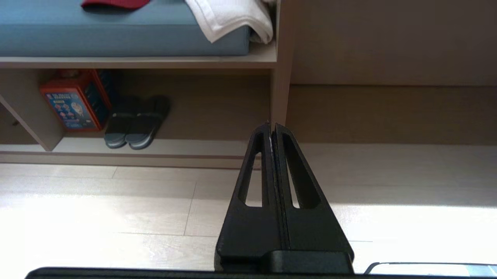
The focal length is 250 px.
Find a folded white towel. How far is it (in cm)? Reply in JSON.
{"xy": [229, 19], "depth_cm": 56.2}
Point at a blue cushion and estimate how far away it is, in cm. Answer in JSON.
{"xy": [117, 35], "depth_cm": 60.2}
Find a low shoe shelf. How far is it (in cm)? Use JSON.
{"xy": [186, 149], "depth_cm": 89.5}
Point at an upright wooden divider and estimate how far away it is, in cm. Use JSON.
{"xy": [280, 70], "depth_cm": 62.4}
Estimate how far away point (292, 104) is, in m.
1.142
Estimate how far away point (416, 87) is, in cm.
120.3
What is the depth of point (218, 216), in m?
0.799
